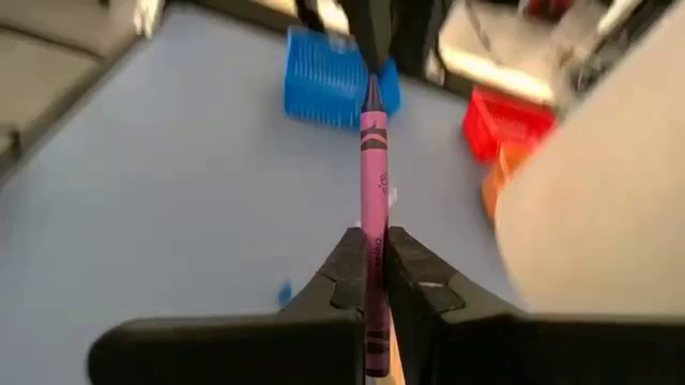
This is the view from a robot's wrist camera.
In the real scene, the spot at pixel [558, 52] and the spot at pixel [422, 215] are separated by 453.8 cm, point to point.
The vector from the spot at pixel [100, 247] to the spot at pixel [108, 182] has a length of 6.7 cm.
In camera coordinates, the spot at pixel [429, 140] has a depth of 51.5 cm.
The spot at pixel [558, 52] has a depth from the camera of 394.5 cm.
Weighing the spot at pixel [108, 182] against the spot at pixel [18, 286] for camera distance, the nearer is the spot at pixel [18, 286].
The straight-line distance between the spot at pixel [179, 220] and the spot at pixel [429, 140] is 35.5 cm.
